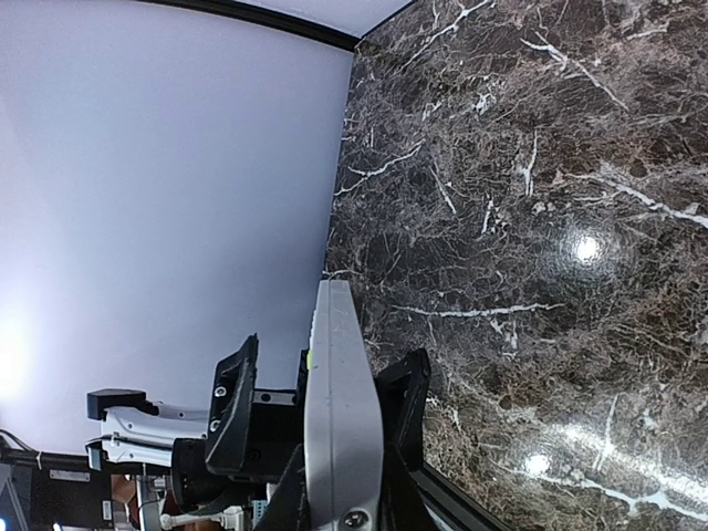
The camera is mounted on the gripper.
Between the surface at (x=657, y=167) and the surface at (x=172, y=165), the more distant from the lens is the surface at (x=172, y=165).
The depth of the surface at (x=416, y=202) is 51.9cm.
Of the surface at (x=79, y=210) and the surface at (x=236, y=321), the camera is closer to the surface at (x=79, y=210).
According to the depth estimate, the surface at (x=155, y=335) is 68.8cm from the camera.
